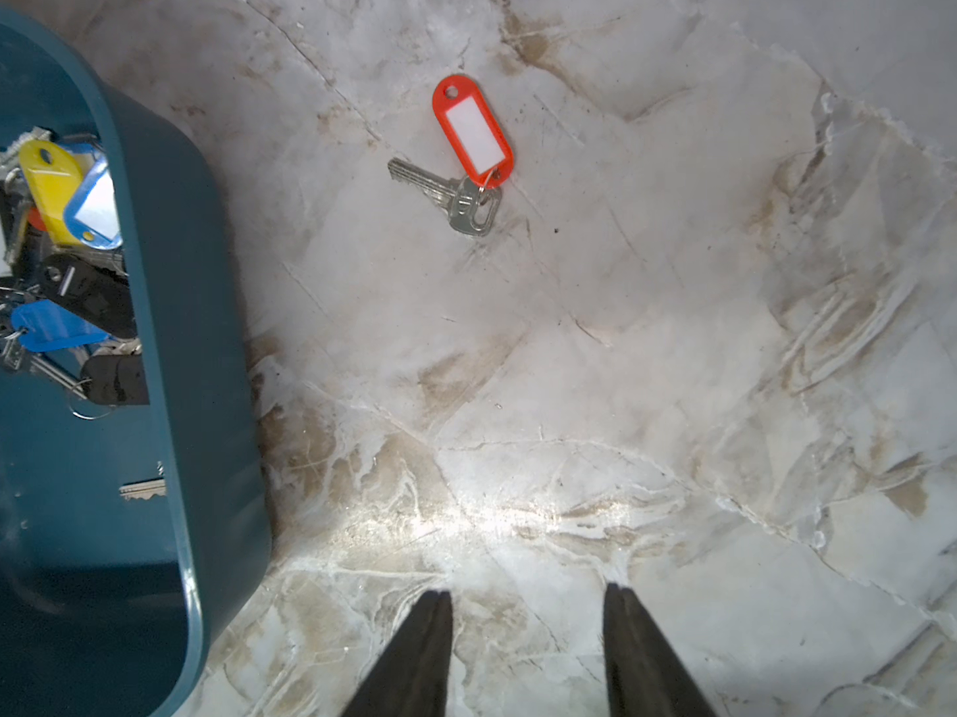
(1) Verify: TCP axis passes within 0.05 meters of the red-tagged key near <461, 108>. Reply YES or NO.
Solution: NO
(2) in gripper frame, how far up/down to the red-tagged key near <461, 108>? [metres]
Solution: It's 0.093 meters up in the gripper's frame.
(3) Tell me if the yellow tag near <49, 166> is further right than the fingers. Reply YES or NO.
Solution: NO
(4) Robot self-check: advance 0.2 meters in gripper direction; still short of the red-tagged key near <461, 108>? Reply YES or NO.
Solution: NO
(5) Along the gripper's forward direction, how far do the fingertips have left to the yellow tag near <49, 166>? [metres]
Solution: 0.136 meters more.
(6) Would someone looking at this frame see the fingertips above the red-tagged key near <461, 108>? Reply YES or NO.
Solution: NO.
